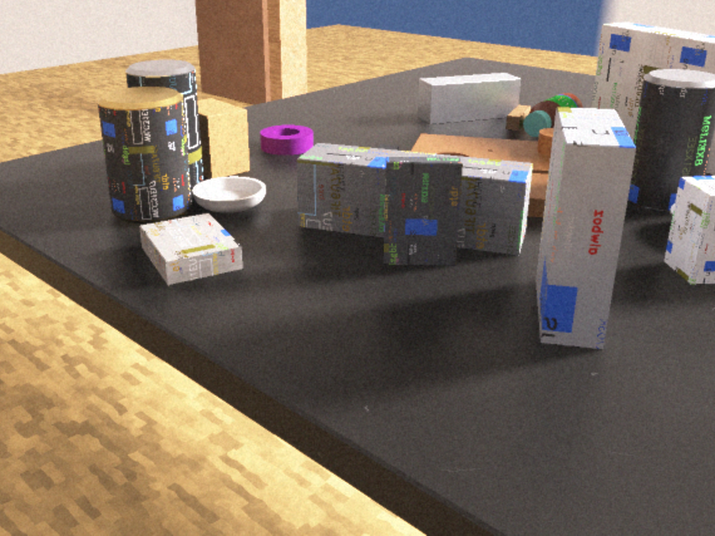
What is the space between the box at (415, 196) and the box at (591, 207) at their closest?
6.2 cm

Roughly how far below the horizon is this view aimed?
26 deg

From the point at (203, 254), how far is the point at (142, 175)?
12.8 cm

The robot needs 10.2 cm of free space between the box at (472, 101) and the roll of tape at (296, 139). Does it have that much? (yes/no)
Yes

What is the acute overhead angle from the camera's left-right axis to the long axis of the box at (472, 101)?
19 deg

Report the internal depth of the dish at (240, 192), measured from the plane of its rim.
1.2 cm

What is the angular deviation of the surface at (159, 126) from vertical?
0 deg

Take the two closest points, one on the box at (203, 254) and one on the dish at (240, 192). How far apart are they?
4.2 cm

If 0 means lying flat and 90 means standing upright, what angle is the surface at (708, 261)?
90 deg

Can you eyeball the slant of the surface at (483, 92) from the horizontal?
90 deg

